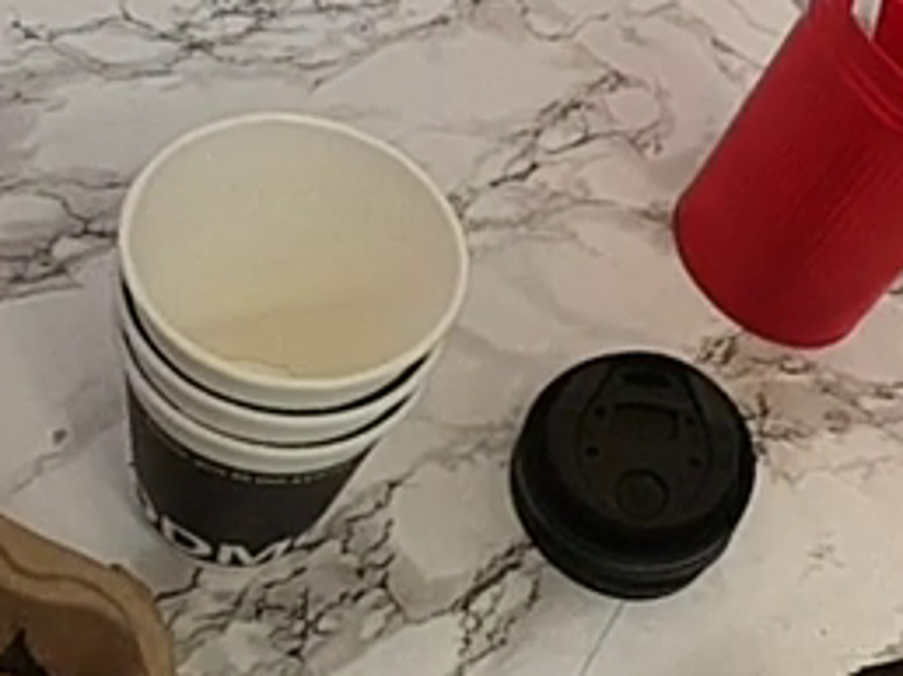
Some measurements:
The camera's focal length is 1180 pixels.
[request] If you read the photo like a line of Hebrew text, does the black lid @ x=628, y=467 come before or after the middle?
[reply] Before
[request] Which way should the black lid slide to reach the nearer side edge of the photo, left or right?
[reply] Right
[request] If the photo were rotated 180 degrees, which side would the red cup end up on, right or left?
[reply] Left
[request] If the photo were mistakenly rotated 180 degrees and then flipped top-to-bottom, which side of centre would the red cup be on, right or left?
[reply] Left
